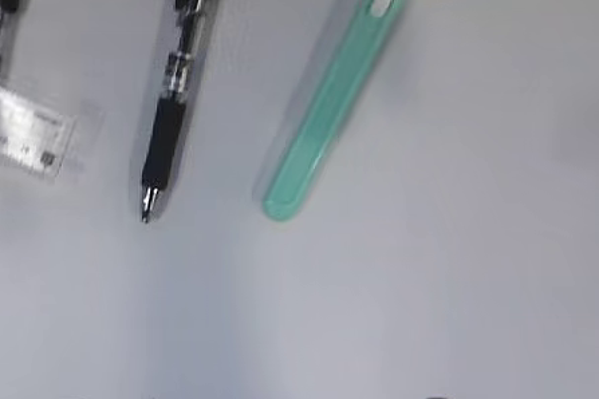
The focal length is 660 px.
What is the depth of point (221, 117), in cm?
28.2
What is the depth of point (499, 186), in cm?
27.9
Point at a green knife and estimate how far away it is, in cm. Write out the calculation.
Pixel: (333, 107)
Edges: (315, 90), (352, 108)
Size in pixels = √((352 - 315)² + (108 - 90)²) = 41 px
Physical size ≈ 1.7 cm
Distance = focal length × physical size / size in pixels = 660 × 1.7 / 41 = 27.4 cm
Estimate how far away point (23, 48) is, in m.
0.28
